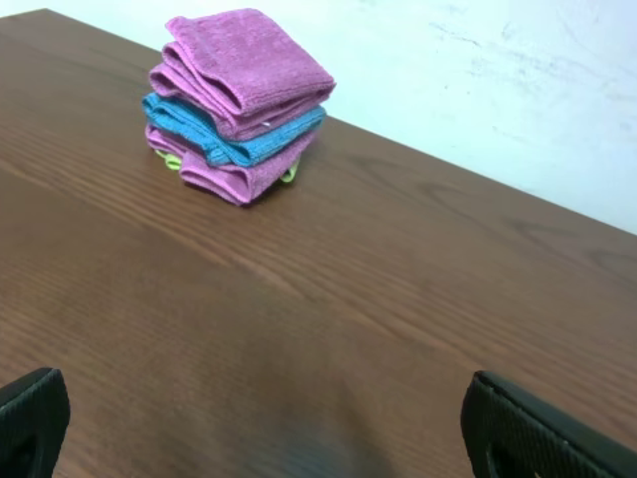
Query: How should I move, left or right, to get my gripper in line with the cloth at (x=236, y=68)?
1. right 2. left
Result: 2
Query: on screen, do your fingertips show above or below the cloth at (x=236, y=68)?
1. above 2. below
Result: 2
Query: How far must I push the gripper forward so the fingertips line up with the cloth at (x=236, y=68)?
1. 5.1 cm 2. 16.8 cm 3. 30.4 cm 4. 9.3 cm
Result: 3
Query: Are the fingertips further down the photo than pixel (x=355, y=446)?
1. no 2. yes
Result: 1
